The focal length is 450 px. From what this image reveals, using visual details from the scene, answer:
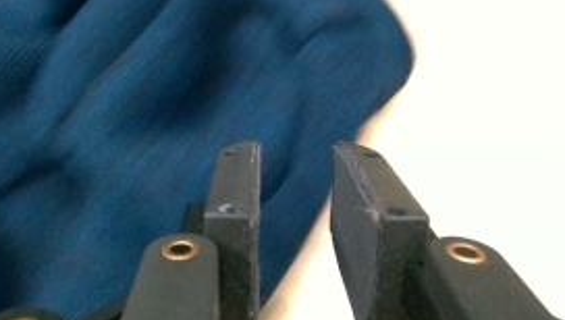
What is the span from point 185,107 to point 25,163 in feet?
0.227

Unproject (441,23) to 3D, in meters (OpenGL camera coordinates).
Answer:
(0.072, 0.063, -0.210)

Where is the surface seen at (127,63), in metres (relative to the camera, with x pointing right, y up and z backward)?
(-0.066, 0.041, -0.188)

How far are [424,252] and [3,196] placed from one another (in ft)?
0.547

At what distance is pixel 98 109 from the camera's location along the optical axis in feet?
0.596

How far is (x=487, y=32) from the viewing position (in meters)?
0.208

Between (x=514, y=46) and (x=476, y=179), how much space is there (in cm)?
7.0

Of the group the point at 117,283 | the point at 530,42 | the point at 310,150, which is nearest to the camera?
the point at 117,283

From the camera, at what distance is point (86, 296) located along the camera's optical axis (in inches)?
6.05

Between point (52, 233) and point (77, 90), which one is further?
point (77, 90)

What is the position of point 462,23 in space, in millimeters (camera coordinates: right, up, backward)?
(82, 62, -210)

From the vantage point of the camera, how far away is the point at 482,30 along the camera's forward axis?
8.22 inches

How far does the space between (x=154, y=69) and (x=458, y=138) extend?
127mm

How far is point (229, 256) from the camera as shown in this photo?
74 millimetres

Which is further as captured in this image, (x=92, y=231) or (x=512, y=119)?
(x=512, y=119)

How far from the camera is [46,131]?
0.183 meters

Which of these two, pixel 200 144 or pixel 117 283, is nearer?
pixel 117 283

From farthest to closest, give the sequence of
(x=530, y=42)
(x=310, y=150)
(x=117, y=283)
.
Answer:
(x=530, y=42) > (x=310, y=150) > (x=117, y=283)

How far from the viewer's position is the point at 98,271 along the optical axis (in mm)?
159

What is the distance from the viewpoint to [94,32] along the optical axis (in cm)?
19.5

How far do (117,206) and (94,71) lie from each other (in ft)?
0.210

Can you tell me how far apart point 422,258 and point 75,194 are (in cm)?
14.4

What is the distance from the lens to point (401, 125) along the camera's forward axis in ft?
0.613
